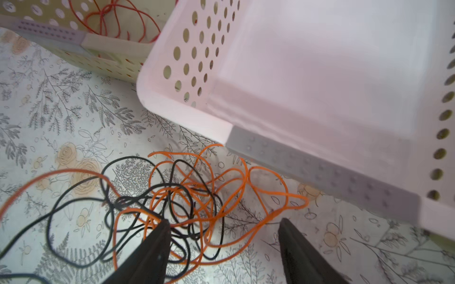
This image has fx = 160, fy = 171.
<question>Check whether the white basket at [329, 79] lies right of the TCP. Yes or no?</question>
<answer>yes</answer>
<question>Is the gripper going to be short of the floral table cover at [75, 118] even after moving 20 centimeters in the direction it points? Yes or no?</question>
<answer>no</answer>
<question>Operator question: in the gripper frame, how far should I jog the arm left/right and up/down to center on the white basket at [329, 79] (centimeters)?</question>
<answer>Move 10.9 centimeters right and 6.4 centimeters up.</answer>
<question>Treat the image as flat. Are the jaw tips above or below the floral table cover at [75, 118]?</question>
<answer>The jaw tips appear below the floral table cover at [75, 118] in the image.</answer>
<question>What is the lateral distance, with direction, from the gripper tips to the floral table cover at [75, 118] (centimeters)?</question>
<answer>My estimate is 19.0 centimeters left.</answer>
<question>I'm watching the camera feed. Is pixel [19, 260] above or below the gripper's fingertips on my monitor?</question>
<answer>Pixel [19, 260] appears below the gripper's fingertips in the frame.</answer>
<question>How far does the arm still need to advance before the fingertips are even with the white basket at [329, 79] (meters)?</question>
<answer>Looks like 0.107 meters.</answer>
